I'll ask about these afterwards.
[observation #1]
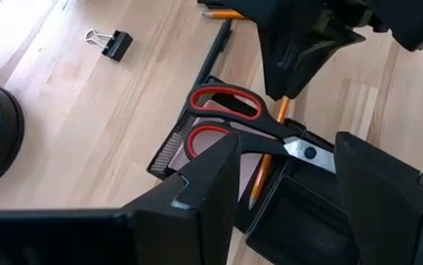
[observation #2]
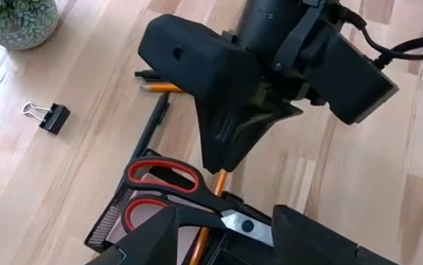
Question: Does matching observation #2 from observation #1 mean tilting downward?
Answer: no

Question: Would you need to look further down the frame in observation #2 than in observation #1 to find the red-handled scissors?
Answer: yes

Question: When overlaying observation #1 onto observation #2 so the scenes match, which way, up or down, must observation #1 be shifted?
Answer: down

